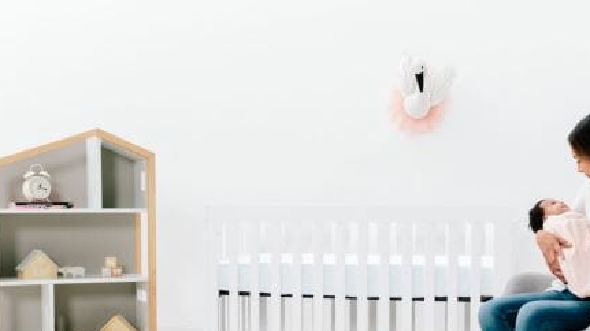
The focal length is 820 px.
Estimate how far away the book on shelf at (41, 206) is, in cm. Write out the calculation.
Endpoints: (8, 205), (73, 206)
Physical size ≈ 21.9 cm
Size in the image = √((73 − 8)² + (206 − 205)²) = 65 px
Depth = focal length × physical size ÷ size in the image = 820 × 21.9 ÷ 65 = 276.3 cm
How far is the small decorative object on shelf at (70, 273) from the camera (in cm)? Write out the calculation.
Endpoints: (58, 272), (86, 272)
Physical size ≈ 9.6 cm
Size in the image = 86 − 58 = 28 px
Depth = focal length × physical size ÷ size in the image = 820 × 9.6 ÷ 28 = 281.1 cm
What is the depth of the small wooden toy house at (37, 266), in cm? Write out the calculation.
Endpoints: (16, 267), (59, 267)
Physical size ≈ 14.8 cm
Size in the image = 59 − 16 = 43 px
Depth = focal length × physical size ÷ size in the image = 820 × 14.8 ÷ 43 = 282.2 cm
